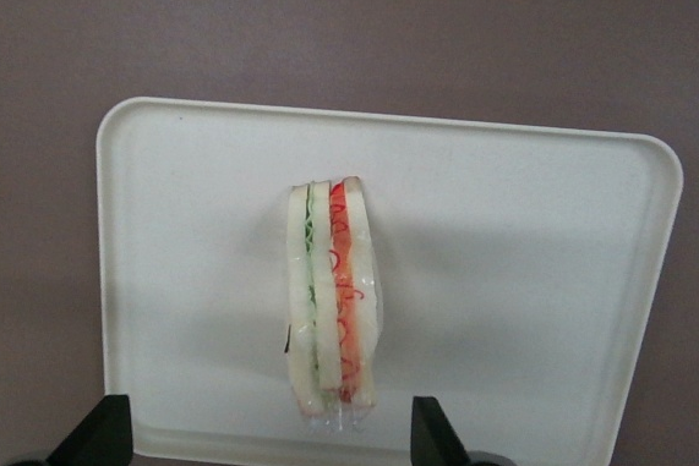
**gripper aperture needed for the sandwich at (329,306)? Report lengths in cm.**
Roughly 5.0 centimeters

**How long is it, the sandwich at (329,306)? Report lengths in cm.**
Roughly 14.4 centimeters

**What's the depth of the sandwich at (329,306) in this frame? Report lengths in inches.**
Roughly 9.9 inches

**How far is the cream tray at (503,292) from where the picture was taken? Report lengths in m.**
Roughly 0.328 meters

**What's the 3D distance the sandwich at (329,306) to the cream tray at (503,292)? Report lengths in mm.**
Roughly 145 millimeters

